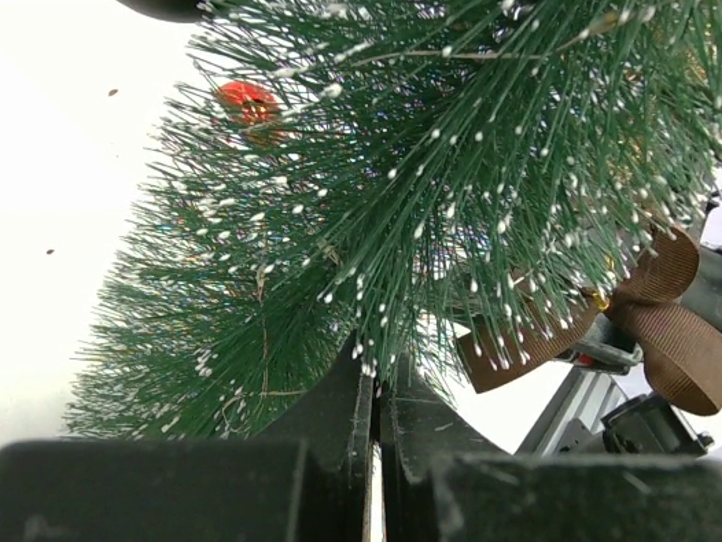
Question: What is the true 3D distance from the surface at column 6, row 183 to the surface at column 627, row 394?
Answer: Approximately 0.873 m.

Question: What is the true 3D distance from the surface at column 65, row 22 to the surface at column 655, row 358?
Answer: Approximately 0.580 m.

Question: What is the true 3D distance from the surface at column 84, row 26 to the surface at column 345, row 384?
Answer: Approximately 0.579 m.

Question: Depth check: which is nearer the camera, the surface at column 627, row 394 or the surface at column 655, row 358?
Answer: The surface at column 655, row 358 is closest.

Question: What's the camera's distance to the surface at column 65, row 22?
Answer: The depth is 0.524 m.

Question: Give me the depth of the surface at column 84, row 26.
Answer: The depth is 0.539 m.

